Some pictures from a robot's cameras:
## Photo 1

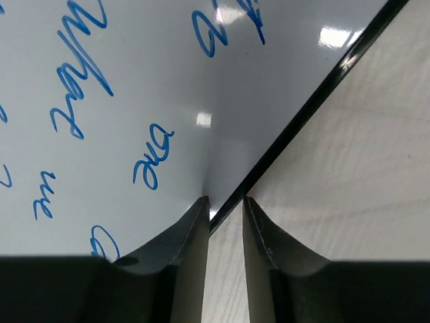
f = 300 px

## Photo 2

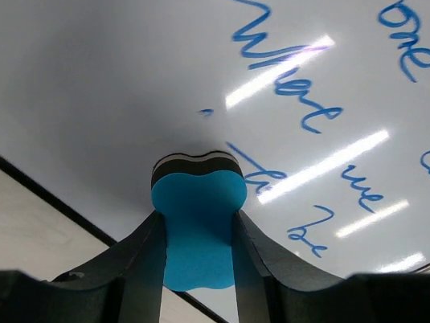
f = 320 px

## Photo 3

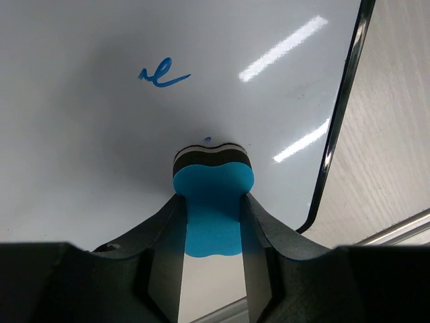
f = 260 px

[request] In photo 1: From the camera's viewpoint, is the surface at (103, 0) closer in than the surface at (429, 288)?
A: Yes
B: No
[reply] B: No
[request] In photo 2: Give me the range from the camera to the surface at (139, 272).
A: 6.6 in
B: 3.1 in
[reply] B: 3.1 in
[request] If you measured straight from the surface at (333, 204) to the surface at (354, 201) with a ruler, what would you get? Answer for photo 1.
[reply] 0.4 in
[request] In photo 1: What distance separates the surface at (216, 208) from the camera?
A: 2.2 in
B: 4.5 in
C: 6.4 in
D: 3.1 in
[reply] C: 6.4 in
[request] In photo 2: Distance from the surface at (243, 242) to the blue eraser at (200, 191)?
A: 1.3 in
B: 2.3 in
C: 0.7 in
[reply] A: 1.3 in
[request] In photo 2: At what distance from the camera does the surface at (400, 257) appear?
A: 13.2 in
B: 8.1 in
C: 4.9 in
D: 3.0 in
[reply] B: 8.1 in
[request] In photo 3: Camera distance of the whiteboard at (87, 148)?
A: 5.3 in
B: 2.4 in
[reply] A: 5.3 in
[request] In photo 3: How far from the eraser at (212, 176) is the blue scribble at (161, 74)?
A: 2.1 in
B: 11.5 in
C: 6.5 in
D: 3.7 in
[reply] A: 2.1 in
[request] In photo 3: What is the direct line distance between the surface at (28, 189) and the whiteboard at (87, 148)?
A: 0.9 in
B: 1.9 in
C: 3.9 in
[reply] B: 1.9 in
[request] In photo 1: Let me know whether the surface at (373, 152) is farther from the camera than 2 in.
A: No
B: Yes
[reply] B: Yes
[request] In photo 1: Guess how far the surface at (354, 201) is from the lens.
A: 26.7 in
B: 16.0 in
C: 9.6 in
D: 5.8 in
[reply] D: 5.8 in
